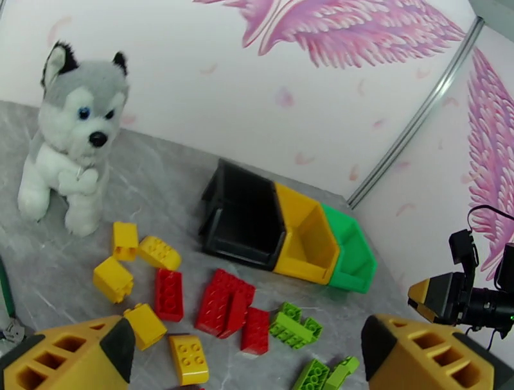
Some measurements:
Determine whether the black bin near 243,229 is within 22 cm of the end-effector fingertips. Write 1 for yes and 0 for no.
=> 0
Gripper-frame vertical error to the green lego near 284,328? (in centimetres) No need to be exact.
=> Shift 23 cm down.
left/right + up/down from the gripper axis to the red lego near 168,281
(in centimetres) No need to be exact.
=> You'd move 10 cm left and 15 cm down.
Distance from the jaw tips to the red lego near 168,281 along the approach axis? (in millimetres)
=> 178 mm forward.
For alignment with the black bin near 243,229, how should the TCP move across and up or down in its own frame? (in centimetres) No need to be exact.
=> It's 1 cm left and 19 cm down.
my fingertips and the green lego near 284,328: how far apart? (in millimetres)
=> The gap is 286 mm.
